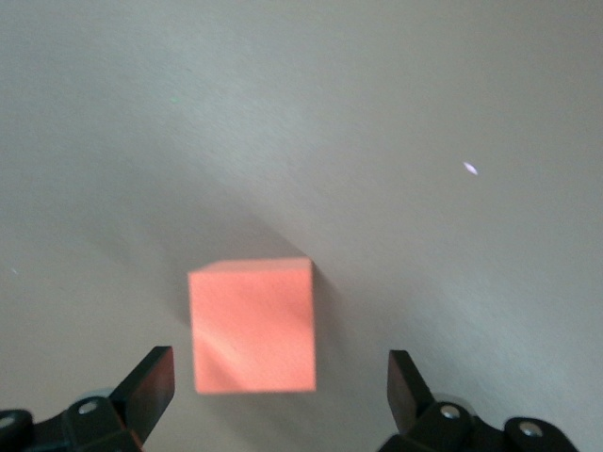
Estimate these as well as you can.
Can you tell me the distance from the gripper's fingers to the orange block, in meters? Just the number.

0.030

